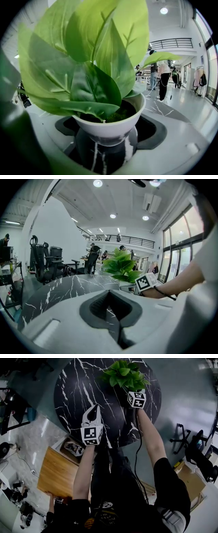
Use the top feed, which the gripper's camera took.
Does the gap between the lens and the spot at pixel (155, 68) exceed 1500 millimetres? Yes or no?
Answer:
yes
